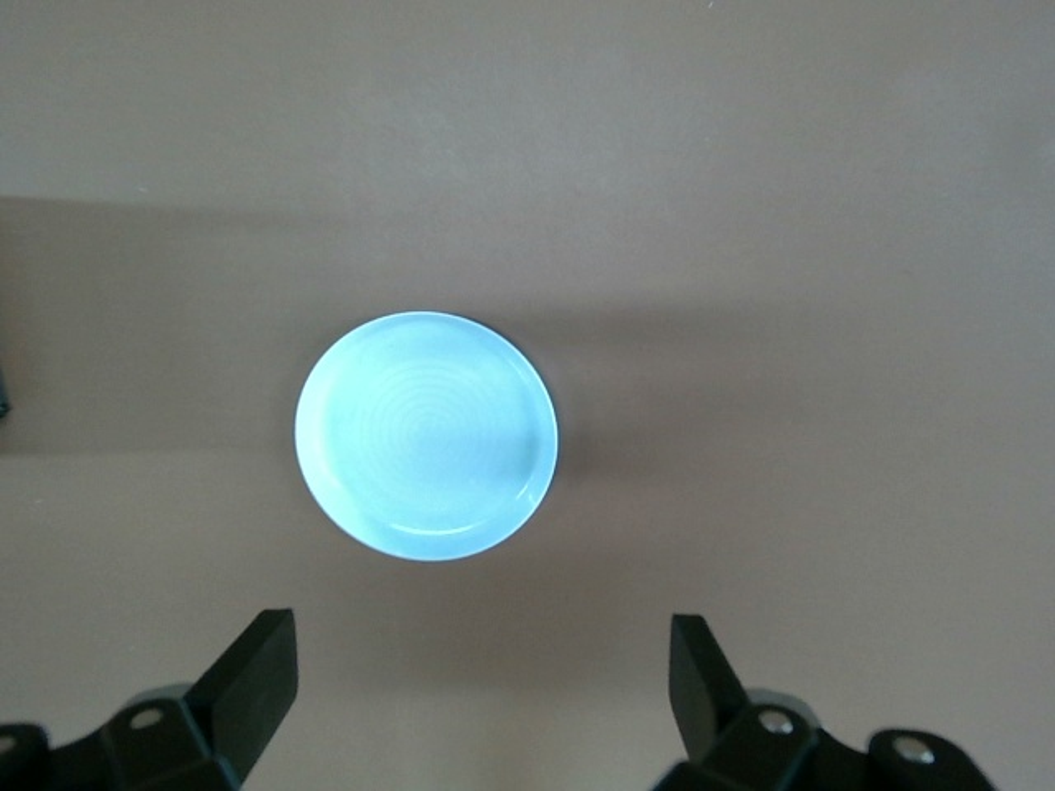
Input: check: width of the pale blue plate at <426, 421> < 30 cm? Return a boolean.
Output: True
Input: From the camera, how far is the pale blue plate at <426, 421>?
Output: 46.4 cm
